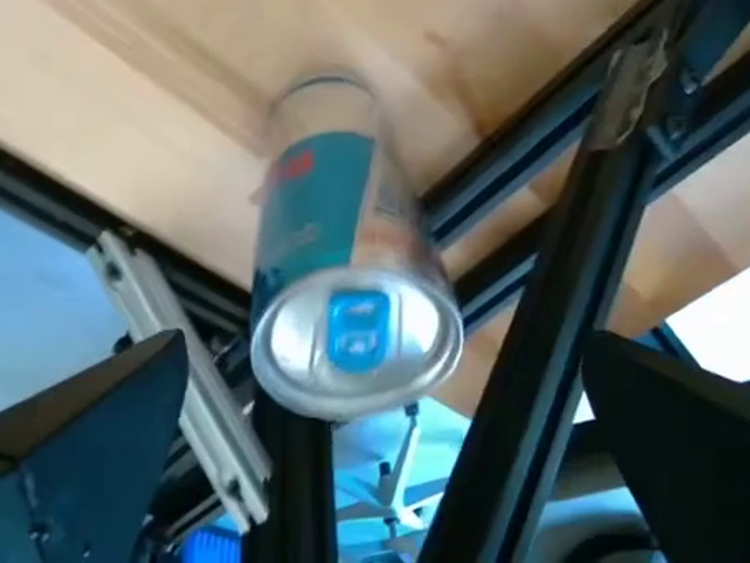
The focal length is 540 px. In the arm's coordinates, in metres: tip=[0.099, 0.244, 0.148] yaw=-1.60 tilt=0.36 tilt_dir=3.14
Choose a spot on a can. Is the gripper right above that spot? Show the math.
Can: pixel (356, 326)
Going straight down, the gripper lands at: (387, 272)
Error right in the image ≈ -0.008 m
Error up in the image ≈ -0.011 m
Image right, in the arm's axes = (cos(yaw), sin(yaw)) = (cos(-1.60), sin(-1.60)) = (-0.029, -1.000)
Image up, in the arm's axes = (-sin(yaw), cos(yaw)) = (1.000, -0.029)
Move = error right × image right + error up × image up = -0.008 × (-0.029, -1.000) + (-0.011) × (1.000, -0.029) = (-0.011, 0.008) m
New position = tip + move = (0.099, 0.244) + (-0.011, 0.008) = (0.088, 0.252) m
Length of the move = √((-0.011)² + 0.008²) = 0.014 m
Lined up (within 0.02 m)? 0.014 < 0.02, so yes
